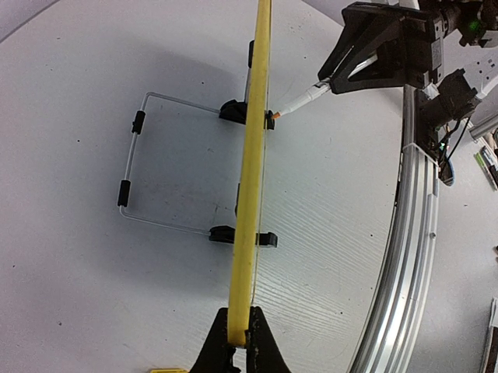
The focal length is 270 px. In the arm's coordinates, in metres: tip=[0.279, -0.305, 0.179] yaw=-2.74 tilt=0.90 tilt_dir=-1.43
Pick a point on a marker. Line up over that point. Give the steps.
Marker: pixel (322, 87)
Where the gripper would land: (191, 298)
Offset right in the image ~ 0.071 m
Offset up in the image ~ 0.155 m
Image right, in the arm's axes = (cos(yaw), sin(yaw)) = (cos(-2.74), sin(-2.74)) = (-0.920, -0.391)
Image up, in the arm's axes = (-sin(yaw), cos(yaw)) = (0.391, -0.920)
Move = offset right * image right + offset up * image up = 0.071 * (-0.920, -0.391) + 0.155 * (0.391, -0.920) = (-0.005, -0.170) m
Goal = tip + move = (0.279, -0.305) + (-0.005, -0.170) = (0.274, -0.475) m
Length of the move = sqrt((-0.005)**2 + (-0.170)**2) = 0.170 m
Lined up already (within 0.02 m)? 0.170 >= 0.02, so no
